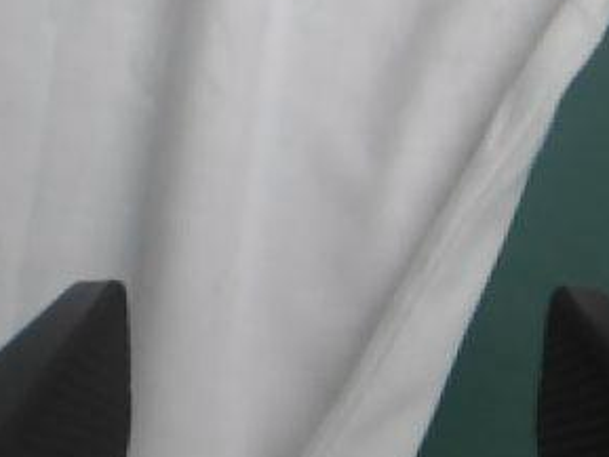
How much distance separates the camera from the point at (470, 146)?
Roughly 9.5 in.
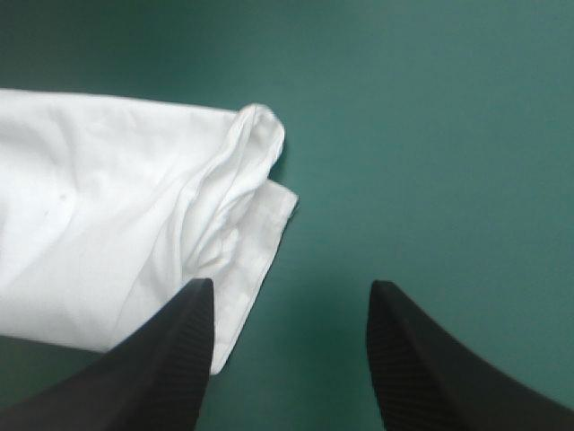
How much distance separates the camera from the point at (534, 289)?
Roughly 10.5 in.
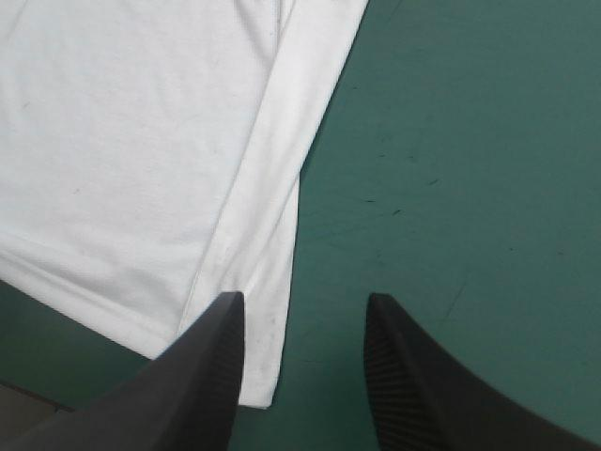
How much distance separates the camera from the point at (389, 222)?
Roughly 12.1 in.
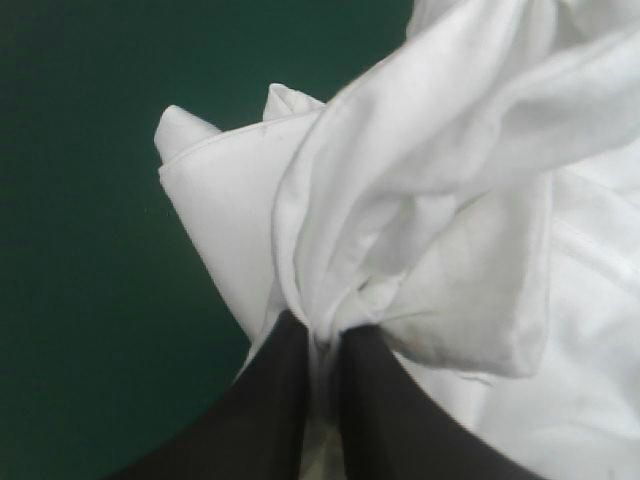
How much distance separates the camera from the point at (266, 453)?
Roughly 2.5 in.
